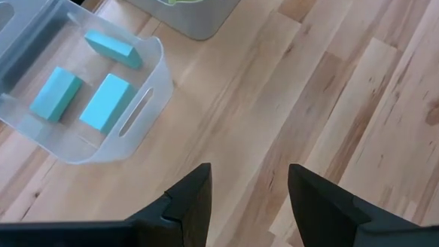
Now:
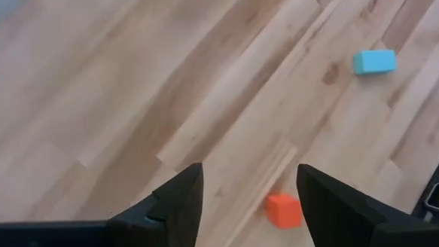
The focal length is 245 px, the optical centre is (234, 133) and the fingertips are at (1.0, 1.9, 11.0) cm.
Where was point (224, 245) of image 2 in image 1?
out of view
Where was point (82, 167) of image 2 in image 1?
out of view
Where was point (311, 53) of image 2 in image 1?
[402, 98]
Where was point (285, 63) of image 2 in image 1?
[376, 115]
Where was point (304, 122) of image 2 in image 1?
[416, 171]
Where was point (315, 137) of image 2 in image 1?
[435, 185]
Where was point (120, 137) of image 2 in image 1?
[235, 217]
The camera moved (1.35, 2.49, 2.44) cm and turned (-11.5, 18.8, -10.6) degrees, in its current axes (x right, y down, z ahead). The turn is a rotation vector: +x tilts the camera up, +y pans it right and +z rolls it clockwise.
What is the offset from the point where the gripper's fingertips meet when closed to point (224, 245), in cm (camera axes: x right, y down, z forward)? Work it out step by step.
Match in image 1: out of view, so can't triangulate
Depth by eye ≈ 28.3 cm
Right of the camera = (x − centre x) × depth / focal length = (224 − 234) × 28.3 / 245 = -1.2 cm
Down from the camera = (y − centre y) × depth / focal length = (245 − 133) × 28.3 / 245 = 12.9 cm
Offset = (right, down, depth) − fingertips = (-1.2, 12.9, 28.3) − (1.0, 1.9, 11.0) = (-2.2, 11.0, 17.3) cm
Between the fingers? no
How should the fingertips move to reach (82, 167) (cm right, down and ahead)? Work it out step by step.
Match in image 1: out of view, so can't triangulate
Depth by eye ≈ 23.4 cm
Right of the camera ≈ -14.7 cm
Down from the camera ≈ 3.3 cm
Offset = (right, down, depth) − fingertips = (-14.7, 3.3, 23.4) − (1.0, 1.9, 11.0) = (-15.7, 1.4, 12.4) cm
Between the fingers? no
